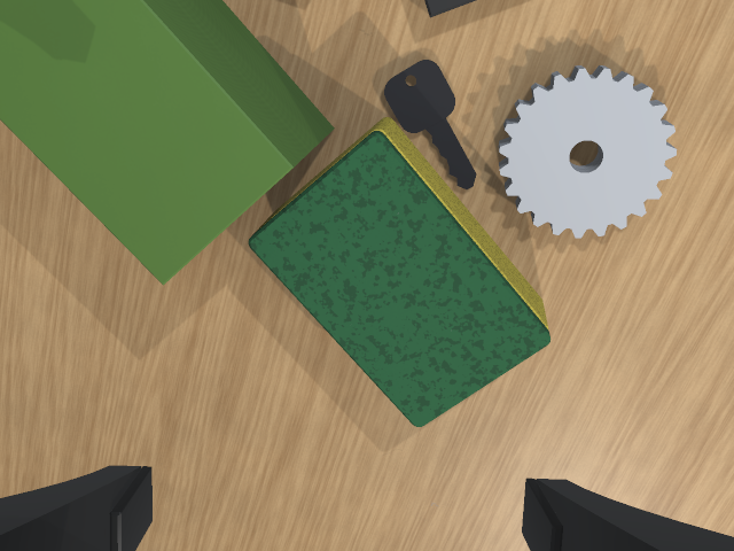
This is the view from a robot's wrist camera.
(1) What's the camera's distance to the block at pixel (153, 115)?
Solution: 196 mm or so.
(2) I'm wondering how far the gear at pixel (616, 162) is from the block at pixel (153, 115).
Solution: Approximately 144 mm.
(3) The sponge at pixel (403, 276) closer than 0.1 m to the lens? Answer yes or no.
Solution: no
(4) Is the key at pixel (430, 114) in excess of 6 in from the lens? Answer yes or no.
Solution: yes
